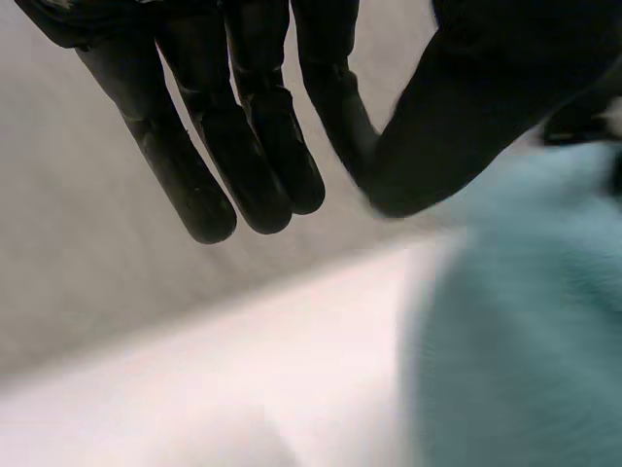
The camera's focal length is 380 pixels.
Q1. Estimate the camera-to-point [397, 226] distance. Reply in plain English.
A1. That's 874 millimeters.

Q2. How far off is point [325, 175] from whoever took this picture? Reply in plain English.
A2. Estimated at 775 millimeters.

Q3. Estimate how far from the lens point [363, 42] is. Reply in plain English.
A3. It's 779 millimeters away.

